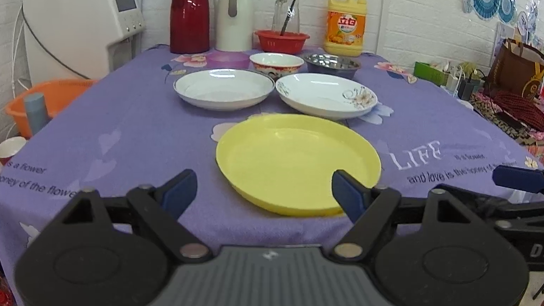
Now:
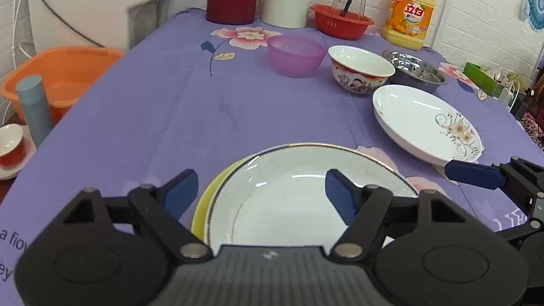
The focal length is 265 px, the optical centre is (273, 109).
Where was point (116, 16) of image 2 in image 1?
[98, 53]
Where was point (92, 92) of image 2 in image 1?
[82, 97]
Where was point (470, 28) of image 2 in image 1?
[412, 30]
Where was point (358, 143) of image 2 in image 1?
[262, 110]
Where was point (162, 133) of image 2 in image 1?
[127, 112]
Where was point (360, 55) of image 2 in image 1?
[277, 56]
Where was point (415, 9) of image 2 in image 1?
[348, 20]
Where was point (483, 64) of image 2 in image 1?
[432, 60]
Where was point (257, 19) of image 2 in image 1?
[212, 48]
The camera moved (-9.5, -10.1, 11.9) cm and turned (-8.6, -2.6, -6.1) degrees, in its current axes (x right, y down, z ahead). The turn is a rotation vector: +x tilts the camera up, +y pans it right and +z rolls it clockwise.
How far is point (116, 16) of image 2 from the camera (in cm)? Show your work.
In image 1: (98, 53)
Lens distortion: too large to triangulate
Estimated depth ≈ 55.8 cm
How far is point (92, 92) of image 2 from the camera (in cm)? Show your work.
In image 1: (82, 97)
Lens distortion: too large to triangulate
Estimated depth ≈ 29.8 cm
